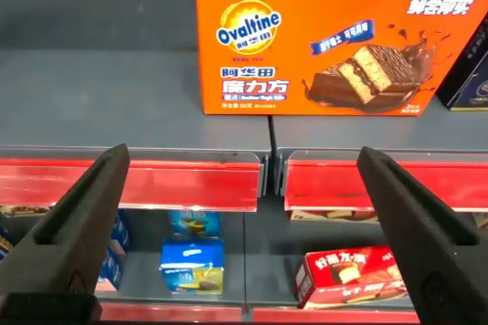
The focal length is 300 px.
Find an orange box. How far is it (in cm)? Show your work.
Position in the image: (346, 57)
Endpoints: (199, 57), (456, 57)
Apparent size = 456 - 199 = 257 px
Physical size: about 17.0 cm
Depth = focal length * physical size / apparent size = 300 * 17.0 / 257 = 19.8 cm
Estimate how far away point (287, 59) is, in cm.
20.0
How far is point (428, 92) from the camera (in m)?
0.217
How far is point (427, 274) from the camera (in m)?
0.083
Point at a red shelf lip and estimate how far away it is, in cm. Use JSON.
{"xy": [196, 185], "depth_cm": 21.8}
